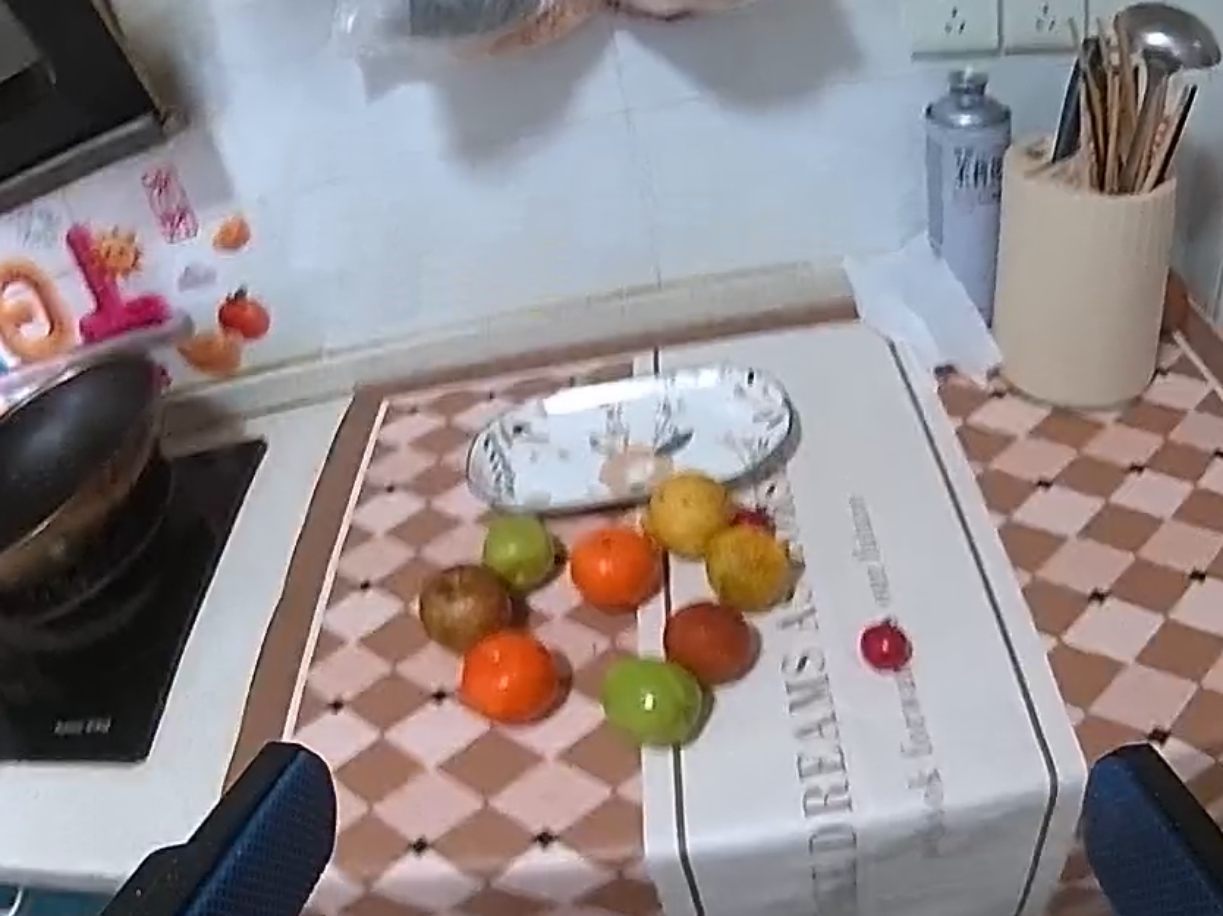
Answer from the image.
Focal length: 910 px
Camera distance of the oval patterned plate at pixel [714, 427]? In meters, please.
Approx. 0.784m
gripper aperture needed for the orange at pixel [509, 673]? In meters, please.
Approx. 0.069m
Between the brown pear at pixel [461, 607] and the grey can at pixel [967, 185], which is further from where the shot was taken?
The grey can
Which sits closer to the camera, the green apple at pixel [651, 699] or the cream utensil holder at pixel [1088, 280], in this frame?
The green apple
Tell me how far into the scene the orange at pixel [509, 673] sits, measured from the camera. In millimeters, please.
Approx. 575mm
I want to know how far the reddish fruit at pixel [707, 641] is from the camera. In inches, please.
Approx. 22.8in
